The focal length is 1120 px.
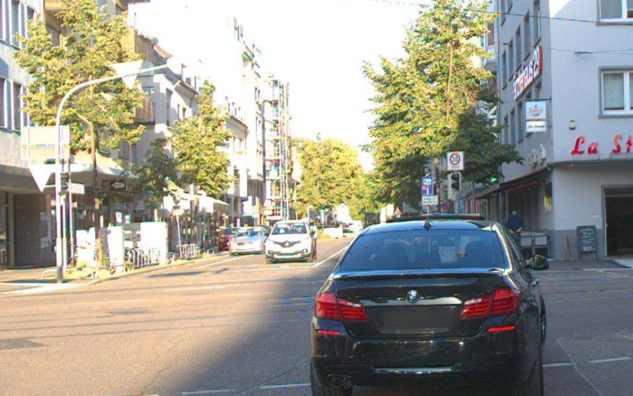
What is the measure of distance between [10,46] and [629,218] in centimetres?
2548

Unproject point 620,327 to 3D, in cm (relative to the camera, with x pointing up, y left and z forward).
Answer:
(-160, -394, 1422)

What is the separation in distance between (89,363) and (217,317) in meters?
5.57

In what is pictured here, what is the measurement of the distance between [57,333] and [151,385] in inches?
224

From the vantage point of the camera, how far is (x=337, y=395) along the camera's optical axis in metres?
8.72

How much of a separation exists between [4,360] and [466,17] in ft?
107

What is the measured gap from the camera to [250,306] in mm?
20030

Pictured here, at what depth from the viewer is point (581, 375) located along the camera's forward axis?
409 inches

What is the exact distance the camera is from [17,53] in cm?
3798

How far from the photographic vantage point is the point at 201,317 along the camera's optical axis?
17.5m

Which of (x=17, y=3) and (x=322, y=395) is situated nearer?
(x=322, y=395)

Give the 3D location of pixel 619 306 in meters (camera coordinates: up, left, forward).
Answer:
(-1.61, -4.73, 17.15)

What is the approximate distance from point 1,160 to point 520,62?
22447mm

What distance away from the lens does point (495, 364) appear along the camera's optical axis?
7937mm

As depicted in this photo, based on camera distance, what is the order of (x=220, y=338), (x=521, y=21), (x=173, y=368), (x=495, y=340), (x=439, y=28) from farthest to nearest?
(x=521, y=21), (x=439, y=28), (x=220, y=338), (x=173, y=368), (x=495, y=340)

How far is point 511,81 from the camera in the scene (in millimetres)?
52504

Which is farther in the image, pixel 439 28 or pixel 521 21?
pixel 521 21

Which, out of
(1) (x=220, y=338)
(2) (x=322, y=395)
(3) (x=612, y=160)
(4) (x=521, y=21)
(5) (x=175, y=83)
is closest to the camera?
(2) (x=322, y=395)

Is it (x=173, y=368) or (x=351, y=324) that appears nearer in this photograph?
(x=351, y=324)

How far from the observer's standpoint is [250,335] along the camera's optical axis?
14.5m

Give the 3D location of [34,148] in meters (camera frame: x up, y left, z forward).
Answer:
(1.52, 9.06, 37.24)

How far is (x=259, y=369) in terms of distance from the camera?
1137 cm

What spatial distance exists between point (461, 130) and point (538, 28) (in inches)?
206
